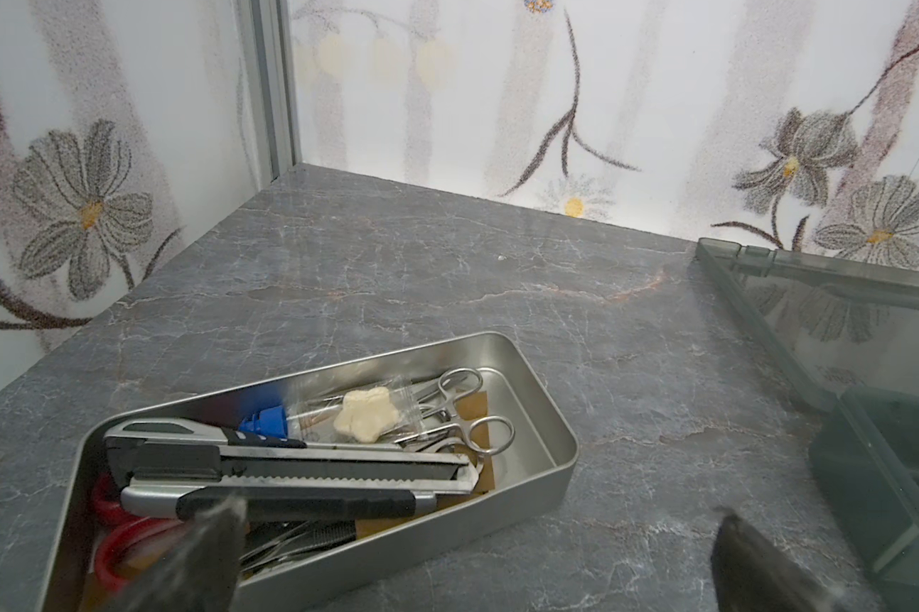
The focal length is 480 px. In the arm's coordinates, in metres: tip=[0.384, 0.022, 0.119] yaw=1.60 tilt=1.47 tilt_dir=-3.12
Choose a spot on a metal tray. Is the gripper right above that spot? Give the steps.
Metal tray: pixel (547, 424)
Where the gripper would land: below the image
Offset right in the image: about 0.049 m
Offset up in the image: about 0.109 m
Image right, in the arm's axes = (cos(yaw), sin(yaw)) = (cos(1.60), sin(1.60)) = (-0.029, 1.000)
Image up, in the arm's axes = (-sin(yaw), cos(yaw)) = (-1.000, -0.029)
Move = offset right * image right + offset up * image up = 0.049 * (-0.029, 1.000) + 0.109 * (-1.000, -0.029) = (-0.110, 0.046) m
Target = tip + move = (0.384, 0.022) + (-0.110, 0.046) = (0.274, 0.068) m
Length of the move = sqrt((-0.110)^2 + 0.046^2) = 0.119 m
Lined up (within 0.02 m)? 0.119 >= 0.02, so no
